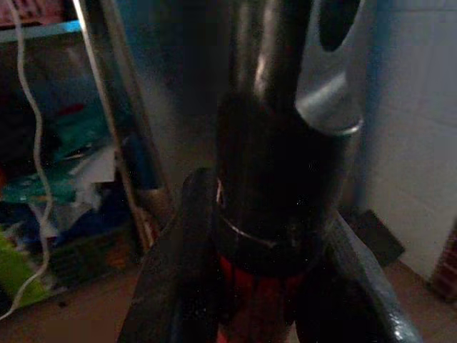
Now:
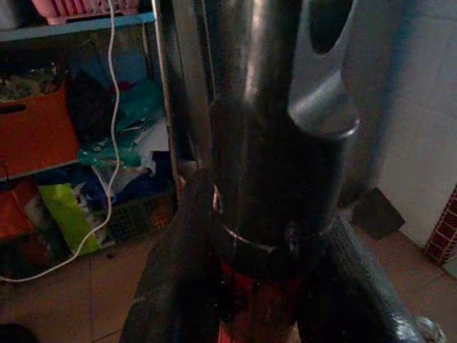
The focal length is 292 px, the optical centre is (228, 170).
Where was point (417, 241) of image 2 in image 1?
[421, 274]
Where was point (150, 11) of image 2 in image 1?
[75, 18]
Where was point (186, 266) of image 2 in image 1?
on the gripper
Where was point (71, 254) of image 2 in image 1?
[13, 305]
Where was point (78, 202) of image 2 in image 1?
[15, 245]
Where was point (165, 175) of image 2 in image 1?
[119, 208]
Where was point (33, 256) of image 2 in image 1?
out of view
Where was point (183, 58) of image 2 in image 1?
[122, 72]
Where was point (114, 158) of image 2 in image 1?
[44, 194]
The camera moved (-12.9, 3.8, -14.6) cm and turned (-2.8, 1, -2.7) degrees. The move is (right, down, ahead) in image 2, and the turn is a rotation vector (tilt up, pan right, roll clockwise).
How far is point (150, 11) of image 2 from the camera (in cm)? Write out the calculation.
Same point in image 1: (75, 18)
Lens distortion: small
With the camera's turn undone = (75, 18) rotated by (2.8, -1, 2.7) degrees = (72, -10)
Shift in x = 72 − 150 = -78 px
Pixels from centre = 72 − 228 = -156 px
Depth = (focal length × move right − pixels from centre × move ahead) / shift = (292 × (-12.9) − (-156) × (-14.6)) / (-78) = (-3766.8 − 2277.6) / (-78) = -6044.4 / (-78) = 77.5 cm
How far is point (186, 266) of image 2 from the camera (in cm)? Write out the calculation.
Same point in image 1: it moves with the camera, so can't triangulate
Depth by eye ≈ 5.8 cm
